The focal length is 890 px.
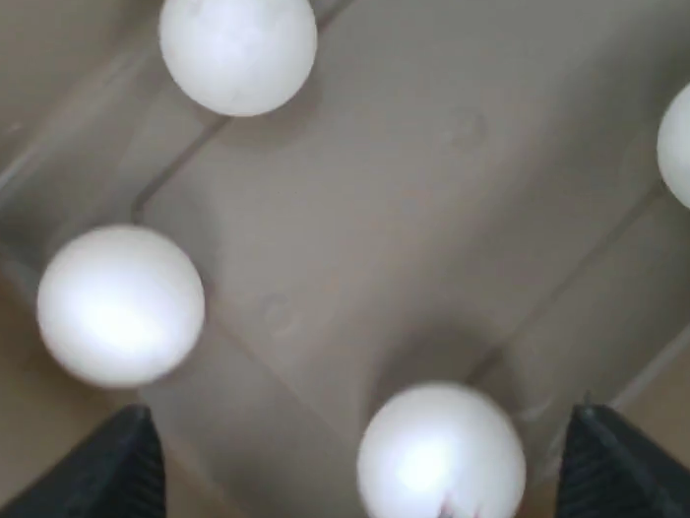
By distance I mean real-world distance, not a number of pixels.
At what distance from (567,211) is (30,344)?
0.144 metres

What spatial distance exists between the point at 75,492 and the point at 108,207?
15.9 centimetres

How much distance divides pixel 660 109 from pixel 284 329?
0.117m

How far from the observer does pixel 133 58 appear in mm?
239

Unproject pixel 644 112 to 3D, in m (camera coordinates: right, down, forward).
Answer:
(0.081, -0.039, 0.240)

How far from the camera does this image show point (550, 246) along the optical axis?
0.775ft

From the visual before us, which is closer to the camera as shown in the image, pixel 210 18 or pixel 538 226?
pixel 210 18

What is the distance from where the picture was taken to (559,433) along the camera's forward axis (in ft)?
0.753

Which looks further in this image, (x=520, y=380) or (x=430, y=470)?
(x=520, y=380)

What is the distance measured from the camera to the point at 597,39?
24.3 cm

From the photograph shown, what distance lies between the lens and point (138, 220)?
24.1 centimetres

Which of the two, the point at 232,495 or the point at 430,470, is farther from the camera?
the point at 232,495

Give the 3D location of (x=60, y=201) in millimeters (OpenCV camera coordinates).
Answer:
(-76, -15, 239)

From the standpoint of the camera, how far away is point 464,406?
8.15 inches

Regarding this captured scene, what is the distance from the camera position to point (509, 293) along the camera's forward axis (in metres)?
0.235

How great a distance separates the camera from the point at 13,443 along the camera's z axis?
186 millimetres

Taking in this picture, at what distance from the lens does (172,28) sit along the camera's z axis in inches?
8.22

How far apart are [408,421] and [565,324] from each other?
0.182 feet

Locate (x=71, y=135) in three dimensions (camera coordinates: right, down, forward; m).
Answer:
(-0.073, -0.033, 0.238)

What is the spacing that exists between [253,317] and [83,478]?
0.469 ft

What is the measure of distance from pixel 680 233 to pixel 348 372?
0.311 feet
